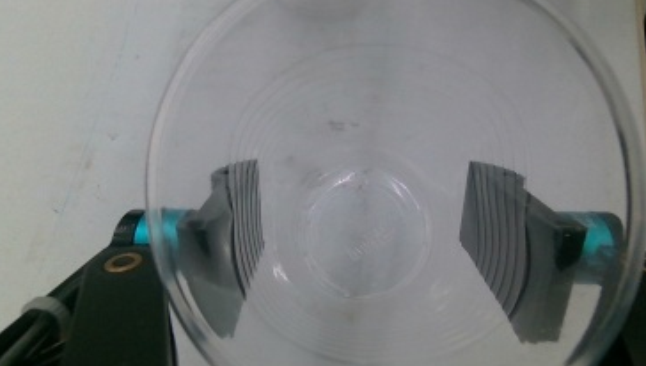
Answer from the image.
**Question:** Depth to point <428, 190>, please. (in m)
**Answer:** 0.131

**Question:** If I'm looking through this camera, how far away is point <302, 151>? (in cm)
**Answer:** 14.1

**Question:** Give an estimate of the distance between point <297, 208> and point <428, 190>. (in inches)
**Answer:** 1.8

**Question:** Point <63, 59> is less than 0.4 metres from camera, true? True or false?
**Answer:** true

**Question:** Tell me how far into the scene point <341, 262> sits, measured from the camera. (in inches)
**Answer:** 7.1

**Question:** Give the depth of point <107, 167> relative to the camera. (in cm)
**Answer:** 21.0

